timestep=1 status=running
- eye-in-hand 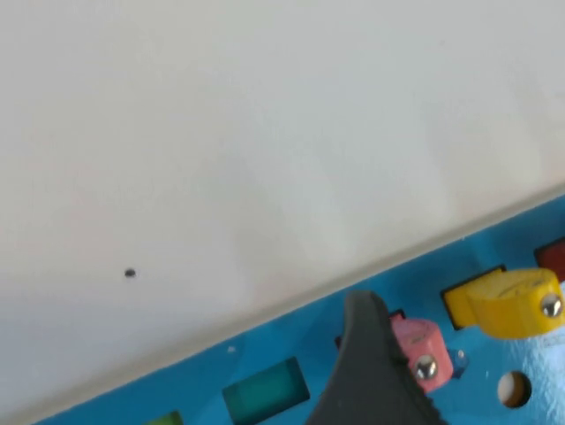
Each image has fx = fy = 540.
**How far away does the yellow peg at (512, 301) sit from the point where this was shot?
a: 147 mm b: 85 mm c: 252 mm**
a

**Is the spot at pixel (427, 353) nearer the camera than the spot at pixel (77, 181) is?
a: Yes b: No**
a

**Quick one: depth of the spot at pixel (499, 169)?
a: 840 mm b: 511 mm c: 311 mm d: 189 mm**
d

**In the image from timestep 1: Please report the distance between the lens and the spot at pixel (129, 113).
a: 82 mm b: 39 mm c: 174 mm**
c

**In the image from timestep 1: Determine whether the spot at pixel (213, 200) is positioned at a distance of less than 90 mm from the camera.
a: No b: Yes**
a

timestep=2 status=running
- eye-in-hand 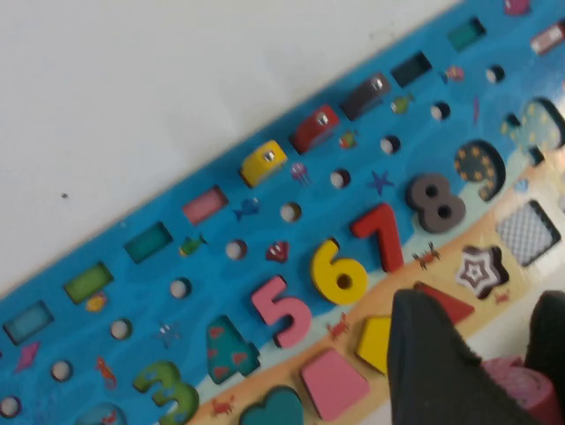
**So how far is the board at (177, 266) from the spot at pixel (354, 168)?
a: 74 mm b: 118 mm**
b

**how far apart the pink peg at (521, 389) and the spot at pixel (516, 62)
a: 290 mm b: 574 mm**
a

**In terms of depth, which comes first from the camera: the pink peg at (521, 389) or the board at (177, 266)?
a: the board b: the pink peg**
b

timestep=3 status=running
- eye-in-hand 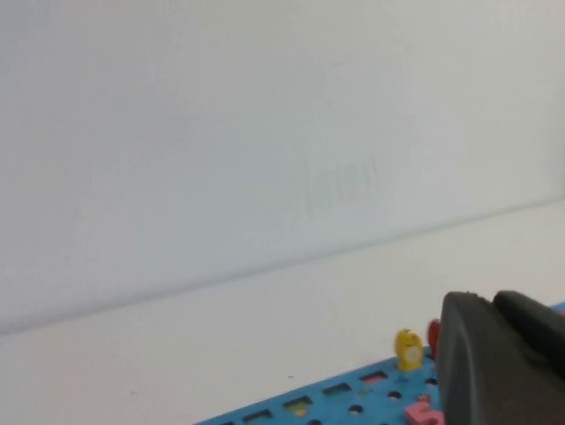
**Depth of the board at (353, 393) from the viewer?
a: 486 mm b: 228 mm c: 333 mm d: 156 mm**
a

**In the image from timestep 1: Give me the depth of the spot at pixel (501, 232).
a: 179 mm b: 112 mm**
a

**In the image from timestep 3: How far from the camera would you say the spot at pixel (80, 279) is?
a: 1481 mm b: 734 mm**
b

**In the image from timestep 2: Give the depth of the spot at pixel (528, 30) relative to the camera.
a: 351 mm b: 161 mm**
a

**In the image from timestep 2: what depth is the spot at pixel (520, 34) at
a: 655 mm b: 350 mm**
b

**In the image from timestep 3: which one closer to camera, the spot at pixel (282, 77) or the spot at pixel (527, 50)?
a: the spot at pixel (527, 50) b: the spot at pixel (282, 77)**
b

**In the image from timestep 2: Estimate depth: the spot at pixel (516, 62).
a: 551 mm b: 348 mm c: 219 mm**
b

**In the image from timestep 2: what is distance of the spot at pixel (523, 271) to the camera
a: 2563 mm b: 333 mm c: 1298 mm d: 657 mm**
b

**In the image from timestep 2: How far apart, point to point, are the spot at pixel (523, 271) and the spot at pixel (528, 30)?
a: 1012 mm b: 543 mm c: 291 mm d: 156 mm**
d

